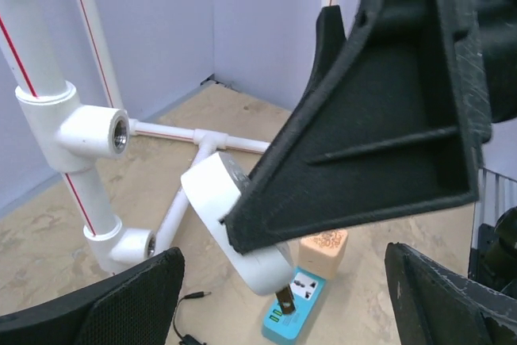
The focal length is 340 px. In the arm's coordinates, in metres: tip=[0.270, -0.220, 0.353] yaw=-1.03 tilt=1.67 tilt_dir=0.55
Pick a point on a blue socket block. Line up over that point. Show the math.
Blue socket block: pixel (281, 327)
Going straight down, the gripper lands at: (289, 249)
Error right in the picture ≈ 0.017 m, after correcting for the viewing angle (in raw pixels, the point is left of the landing spot)
Error up in the picture ≈ 0.114 m, after correcting for the viewing angle (in raw pixels, the point is below the landing spot)
Picture right, in the arm's axes = (cos(yaw), sin(yaw)) = (cos(-1.03), sin(-1.03)) = (0.515, -0.857)
Picture up, in the arm's axes = (-sin(yaw), cos(yaw)) = (0.857, 0.515)
Move = error right · picture right + error up · picture up = 0.017 · (0.515, -0.857) + 0.114 · (0.857, 0.515) = (0.106, 0.044) m
New position = tip + move = (0.270, -0.220) + (0.106, 0.044) = (0.376, -0.176) m
Distance to move = √(0.106² + 0.044²) = 0.115 m
Lined up before moving (within 0.02 m)? 0.115 ≥ 0.02, so no
